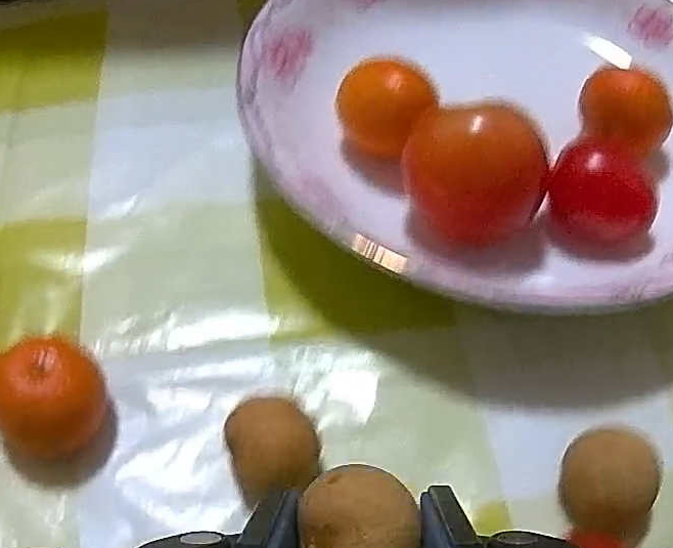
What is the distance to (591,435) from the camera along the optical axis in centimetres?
18.3

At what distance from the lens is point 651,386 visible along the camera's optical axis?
0.681 ft

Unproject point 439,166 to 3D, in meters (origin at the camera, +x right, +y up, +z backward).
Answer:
(0.028, 0.029, -0.205)

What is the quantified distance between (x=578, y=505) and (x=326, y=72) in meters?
0.168

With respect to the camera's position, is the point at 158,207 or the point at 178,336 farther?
the point at 158,207

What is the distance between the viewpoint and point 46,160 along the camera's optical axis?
10.09 inches

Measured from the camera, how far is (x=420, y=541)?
0.135 metres

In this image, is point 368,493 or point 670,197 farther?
point 670,197

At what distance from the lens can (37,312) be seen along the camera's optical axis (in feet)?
0.720

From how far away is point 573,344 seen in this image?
0.216m

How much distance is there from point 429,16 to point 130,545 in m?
0.218

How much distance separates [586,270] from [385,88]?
8.2 centimetres

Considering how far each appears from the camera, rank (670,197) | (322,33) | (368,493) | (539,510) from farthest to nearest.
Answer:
(322,33) > (670,197) > (539,510) > (368,493)

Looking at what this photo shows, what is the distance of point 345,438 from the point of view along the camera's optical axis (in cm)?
19.9

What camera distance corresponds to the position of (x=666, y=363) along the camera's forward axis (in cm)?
21.2

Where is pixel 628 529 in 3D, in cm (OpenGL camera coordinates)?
(7.5, -6.5, -18.0)

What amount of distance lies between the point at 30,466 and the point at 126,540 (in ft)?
0.114
